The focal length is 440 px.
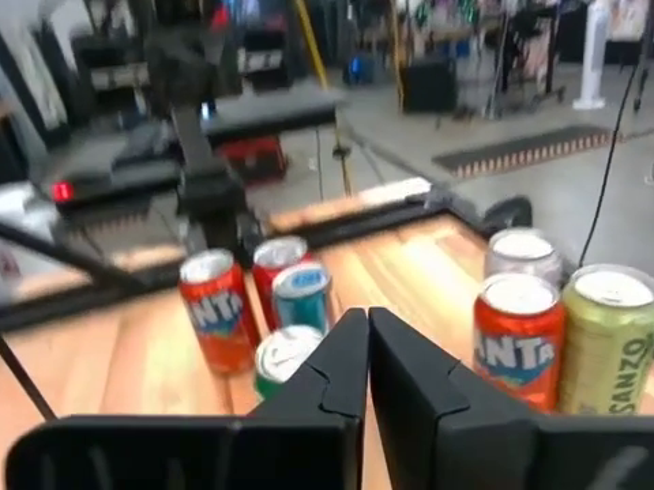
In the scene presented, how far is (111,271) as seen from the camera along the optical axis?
2.041 feet

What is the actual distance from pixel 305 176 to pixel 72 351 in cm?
274.7

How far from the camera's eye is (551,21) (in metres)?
3.987

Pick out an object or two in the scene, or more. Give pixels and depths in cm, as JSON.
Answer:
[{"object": "orange Fanta", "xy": [517, 357], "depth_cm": 31.6}, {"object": "green can", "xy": [606, 355], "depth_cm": 31.1}, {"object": "Sprite can", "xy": [289, 357], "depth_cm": 29.9}]

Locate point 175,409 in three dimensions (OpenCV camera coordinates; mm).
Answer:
(-152, 165, 441)

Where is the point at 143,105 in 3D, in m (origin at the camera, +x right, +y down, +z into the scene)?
(-0.165, -0.126, 0.400)

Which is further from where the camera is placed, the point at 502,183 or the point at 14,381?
the point at 502,183

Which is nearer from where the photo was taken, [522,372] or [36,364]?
[522,372]

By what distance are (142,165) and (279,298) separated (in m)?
0.855

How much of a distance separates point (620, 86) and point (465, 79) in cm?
149.7

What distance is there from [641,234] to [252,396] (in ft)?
7.520

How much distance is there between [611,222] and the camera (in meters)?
2.225

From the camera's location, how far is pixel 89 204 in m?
0.939

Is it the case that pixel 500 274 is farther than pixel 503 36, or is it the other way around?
pixel 503 36

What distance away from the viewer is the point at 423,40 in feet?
14.493

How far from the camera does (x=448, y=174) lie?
3.121 m

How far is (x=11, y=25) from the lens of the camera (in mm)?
3495

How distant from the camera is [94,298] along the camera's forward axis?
63.6 centimetres
